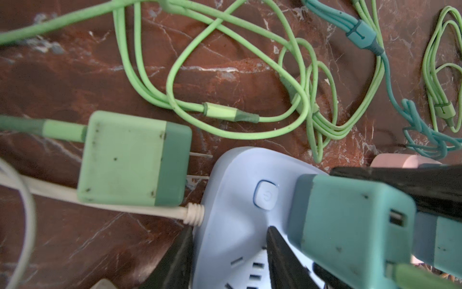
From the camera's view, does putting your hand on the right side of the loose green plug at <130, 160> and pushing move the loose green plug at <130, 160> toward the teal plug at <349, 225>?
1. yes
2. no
2
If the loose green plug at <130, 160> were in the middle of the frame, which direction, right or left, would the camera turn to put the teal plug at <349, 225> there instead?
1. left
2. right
2
